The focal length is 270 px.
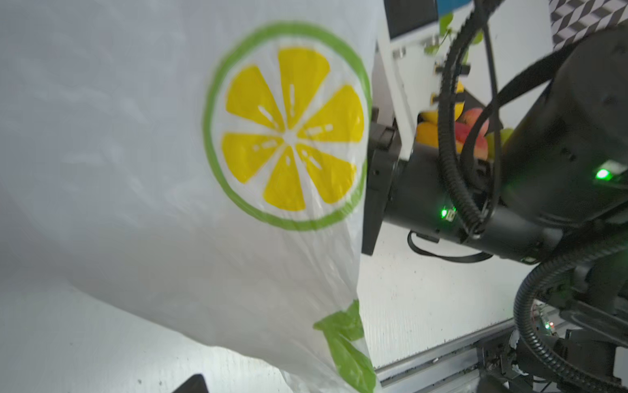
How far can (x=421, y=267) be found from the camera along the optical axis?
35.4 centimetres

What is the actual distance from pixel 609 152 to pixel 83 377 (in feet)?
1.088

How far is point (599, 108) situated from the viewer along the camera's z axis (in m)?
0.103

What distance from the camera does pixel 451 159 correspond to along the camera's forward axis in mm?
160

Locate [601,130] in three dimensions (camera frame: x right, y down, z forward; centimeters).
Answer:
(11.0, -2.4, 10.1)

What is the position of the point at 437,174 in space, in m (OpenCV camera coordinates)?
(0.078, -0.012, 0.169)

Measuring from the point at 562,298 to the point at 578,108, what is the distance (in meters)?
0.130

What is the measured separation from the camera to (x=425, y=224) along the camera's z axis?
6.92 inches

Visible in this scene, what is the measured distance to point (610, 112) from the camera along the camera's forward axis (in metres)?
0.101

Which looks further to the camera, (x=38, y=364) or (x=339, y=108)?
(x=38, y=364)

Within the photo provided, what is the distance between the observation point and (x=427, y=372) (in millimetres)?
331

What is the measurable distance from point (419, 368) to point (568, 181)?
30.2 cm

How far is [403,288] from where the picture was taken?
0.336 meters

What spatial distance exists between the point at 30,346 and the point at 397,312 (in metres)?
0.331

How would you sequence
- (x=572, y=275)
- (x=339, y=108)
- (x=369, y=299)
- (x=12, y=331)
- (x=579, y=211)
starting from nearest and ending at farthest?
(x=339, y=108)
(x=579, y=211)
(x=572, y=275)
(x=12, y=331)
(x=369, y=299)

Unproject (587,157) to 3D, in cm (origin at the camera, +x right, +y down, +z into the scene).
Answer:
(11.3, -1.5, 10.8)

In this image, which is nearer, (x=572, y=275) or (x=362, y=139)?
(x=362, y=139)

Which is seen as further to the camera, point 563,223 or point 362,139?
point 563,223

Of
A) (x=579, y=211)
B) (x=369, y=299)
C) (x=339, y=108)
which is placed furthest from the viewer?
(x=369, y=299)

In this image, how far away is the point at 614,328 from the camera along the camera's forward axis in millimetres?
157

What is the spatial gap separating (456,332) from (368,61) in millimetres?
398

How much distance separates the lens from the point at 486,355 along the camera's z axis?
1.233 feet
